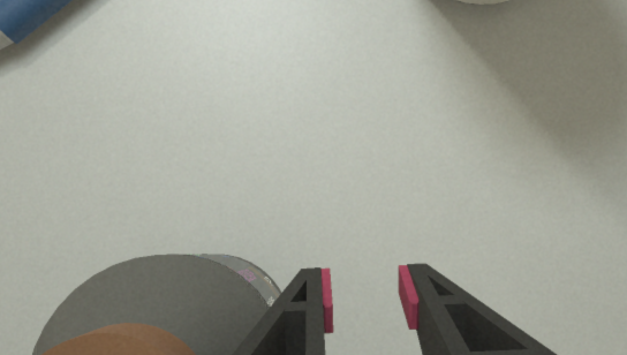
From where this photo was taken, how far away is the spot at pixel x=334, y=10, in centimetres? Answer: Close to 22.0 centimetres.
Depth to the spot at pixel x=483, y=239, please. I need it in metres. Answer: About 0.210 metres.
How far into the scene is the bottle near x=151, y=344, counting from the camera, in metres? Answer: Around 0.090 metres.
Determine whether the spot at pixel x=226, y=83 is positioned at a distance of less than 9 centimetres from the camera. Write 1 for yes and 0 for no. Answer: 0
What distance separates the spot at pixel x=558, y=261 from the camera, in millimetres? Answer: Approximately 210 millimetres.
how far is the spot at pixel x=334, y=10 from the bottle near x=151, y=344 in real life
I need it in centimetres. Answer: Approximately 16.1 centimetres.
